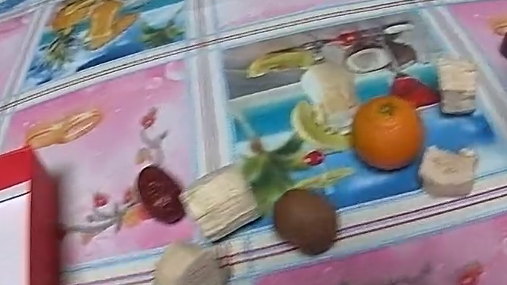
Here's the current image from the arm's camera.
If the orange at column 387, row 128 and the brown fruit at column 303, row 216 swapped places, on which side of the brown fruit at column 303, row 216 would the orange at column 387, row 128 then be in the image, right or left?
Left.
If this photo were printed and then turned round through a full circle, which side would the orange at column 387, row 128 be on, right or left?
Right.
